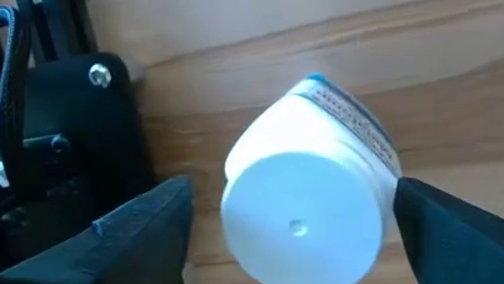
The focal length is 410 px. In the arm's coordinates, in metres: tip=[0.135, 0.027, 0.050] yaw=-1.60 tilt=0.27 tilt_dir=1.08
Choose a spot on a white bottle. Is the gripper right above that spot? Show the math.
White bottle: at (310, 168)
Spot straight below the gripper: (303, 196)
Offset right in the picture: about 0.003 m
Offset up in the picture: about 0.010 m
Picture right, in the arm's axes = (cos(yaw), sin(yaw)) = (cos(-1.60), sin(-1.60)) = (-0.029, -1.000)
Picture up, in the arm's axes = (-sin(yaw), cos(yaw)) = (1.000, -0.029)
Move = offset right * picture right + offset up * picture up = 0.003 * (-0.029, -1.000) + 0.010 * (1.000, -0.029) = (0.010, -0.003) m
Goal = tip + move = (0.135, 0.027) + (0.010, -0.003) = (0.145, 0.024) m
Distance to move = sqrt(0.010^2 + (-0.003)^2) = 0.010 m
Lined up (within 0.02 m)? 0.010 < 0.02, so yes
